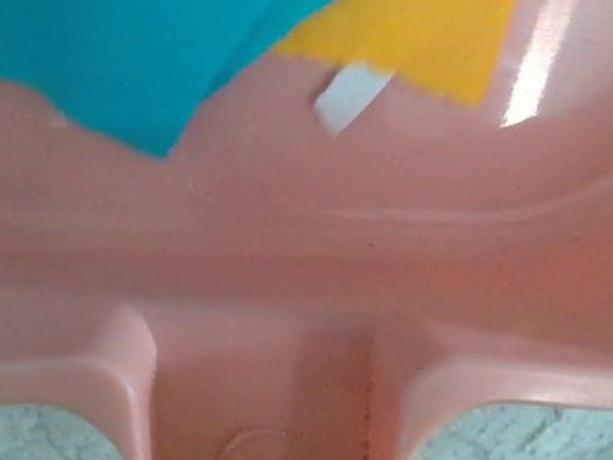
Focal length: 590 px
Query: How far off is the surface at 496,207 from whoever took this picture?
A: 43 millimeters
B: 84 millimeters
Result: B: 84 millimeters
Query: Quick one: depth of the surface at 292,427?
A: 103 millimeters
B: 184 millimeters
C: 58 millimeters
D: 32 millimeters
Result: C: 58 millimeters
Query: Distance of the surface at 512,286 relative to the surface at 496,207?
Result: 18 millimeters
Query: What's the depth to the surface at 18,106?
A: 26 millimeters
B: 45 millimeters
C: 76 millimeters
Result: C: 76 millimeters
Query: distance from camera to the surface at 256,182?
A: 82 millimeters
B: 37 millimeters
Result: A: 82 millimeters
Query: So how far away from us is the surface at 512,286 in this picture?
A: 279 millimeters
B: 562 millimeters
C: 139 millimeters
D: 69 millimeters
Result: D: 69 millimeters
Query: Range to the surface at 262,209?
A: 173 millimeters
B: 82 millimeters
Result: B: 82 millimeters
